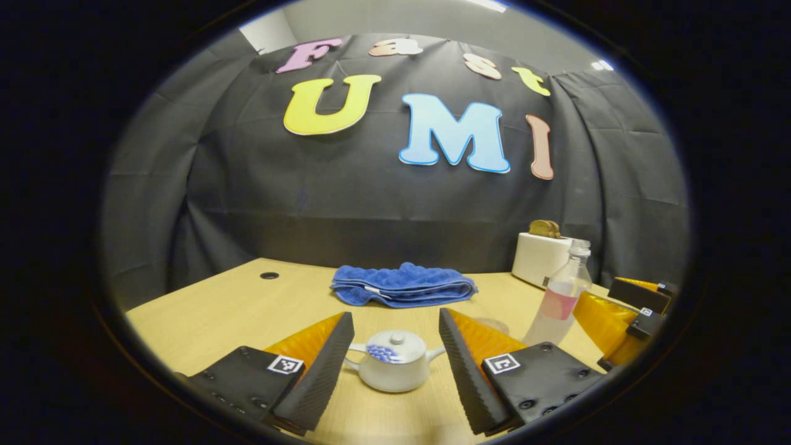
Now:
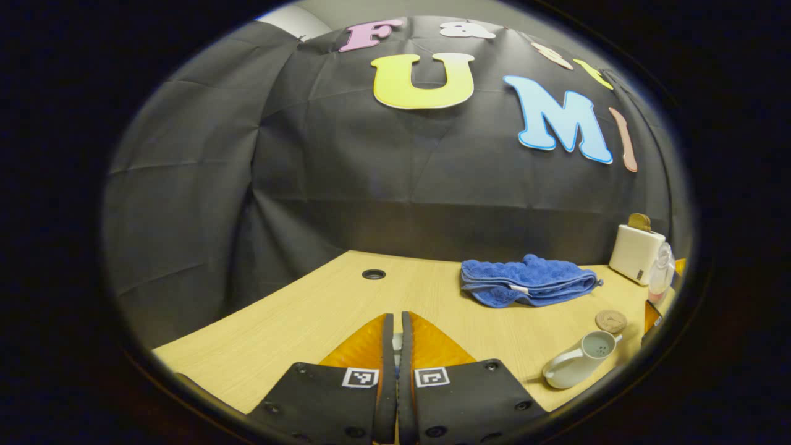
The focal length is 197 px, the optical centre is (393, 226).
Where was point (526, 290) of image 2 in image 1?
[379, 292]
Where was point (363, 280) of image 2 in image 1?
[259, 280]
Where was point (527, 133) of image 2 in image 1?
[408, 151]
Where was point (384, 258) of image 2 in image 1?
[284, 264]
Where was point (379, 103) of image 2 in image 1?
[285, 129]
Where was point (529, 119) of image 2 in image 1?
[414, 137]
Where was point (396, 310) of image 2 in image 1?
[268, 304]
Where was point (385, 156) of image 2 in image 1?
[283, 176]
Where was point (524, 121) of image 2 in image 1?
[409, 139]
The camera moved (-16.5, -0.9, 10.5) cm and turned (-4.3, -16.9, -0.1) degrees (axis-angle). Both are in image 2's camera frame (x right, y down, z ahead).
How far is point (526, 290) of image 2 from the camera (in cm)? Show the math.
Same point in image 1: (379, 292)
Lens distortion: too large to triangulate
Depth ≈ 30.2 cm
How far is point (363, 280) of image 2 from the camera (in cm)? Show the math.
Same point in image 1: (259, 280)
Lens distortion: too large to triangulate
Depth ≈ 45.6 cm
